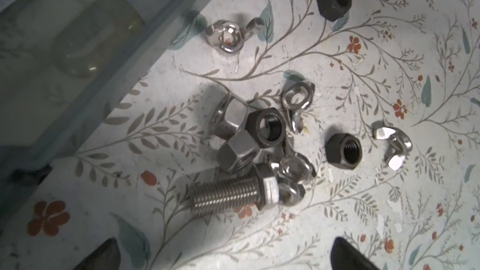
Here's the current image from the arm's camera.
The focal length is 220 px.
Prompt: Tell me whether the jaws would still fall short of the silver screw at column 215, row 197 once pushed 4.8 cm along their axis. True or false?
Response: false

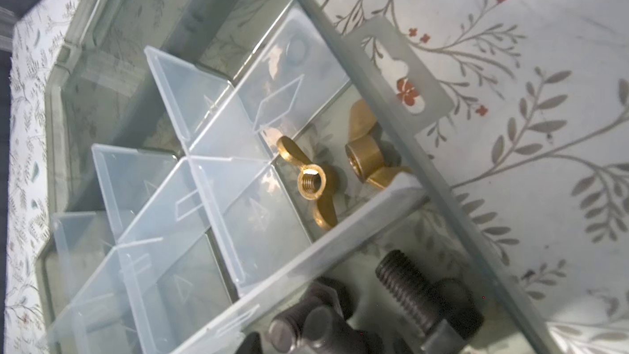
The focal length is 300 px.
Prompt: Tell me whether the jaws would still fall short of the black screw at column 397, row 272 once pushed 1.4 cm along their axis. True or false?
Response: true

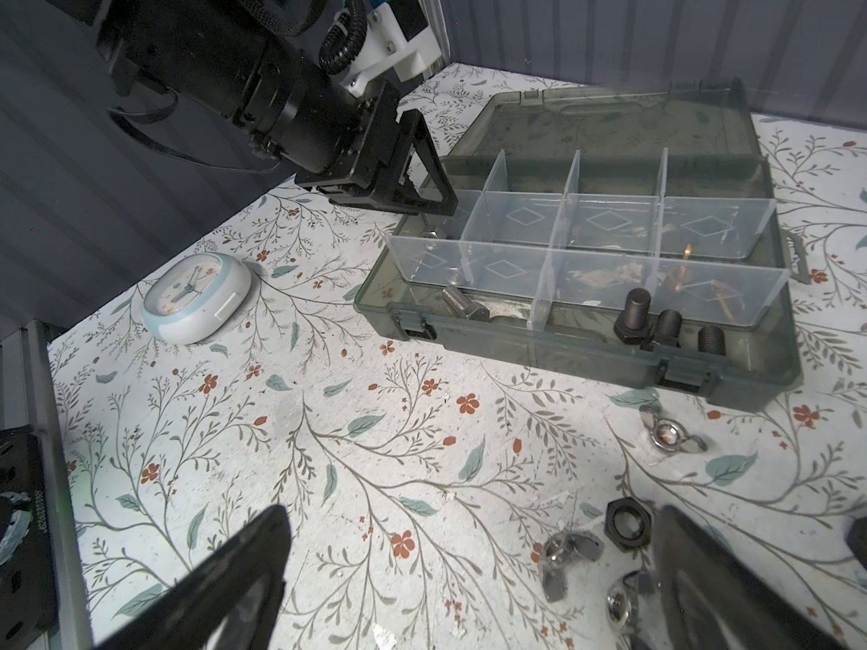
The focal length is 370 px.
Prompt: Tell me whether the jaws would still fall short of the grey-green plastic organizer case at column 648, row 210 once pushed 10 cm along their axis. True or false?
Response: true

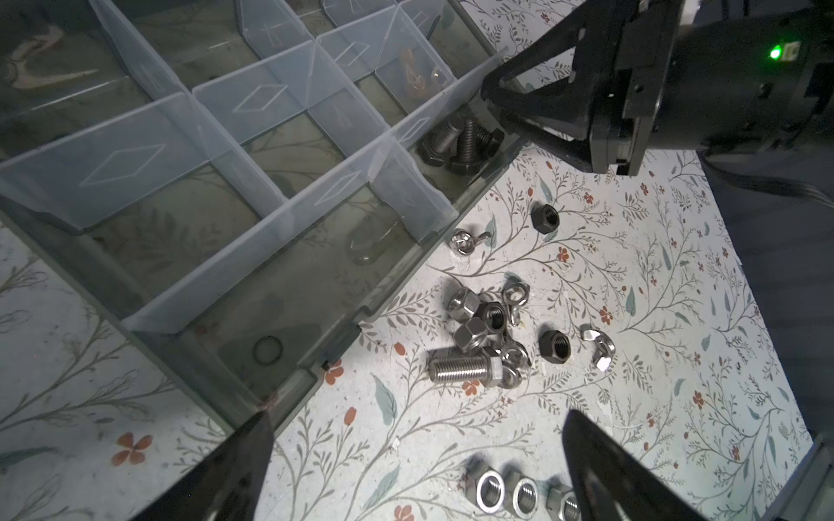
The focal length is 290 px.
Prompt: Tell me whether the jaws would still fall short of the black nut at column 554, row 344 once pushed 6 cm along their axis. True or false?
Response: true

